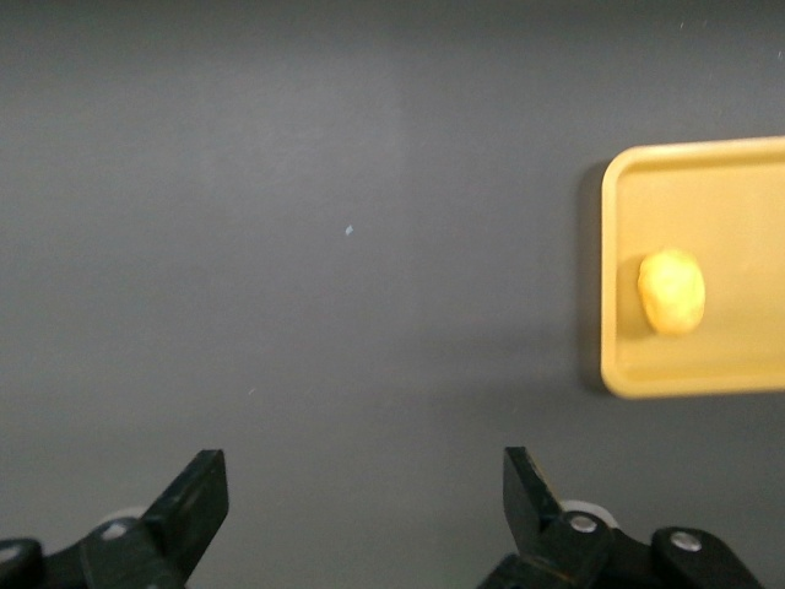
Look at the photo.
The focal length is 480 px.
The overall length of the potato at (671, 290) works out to 8.8cm.
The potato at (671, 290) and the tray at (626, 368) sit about 11.3cm from each other.
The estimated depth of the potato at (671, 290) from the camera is 46.9cm.
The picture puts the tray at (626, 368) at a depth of 53.9cm.
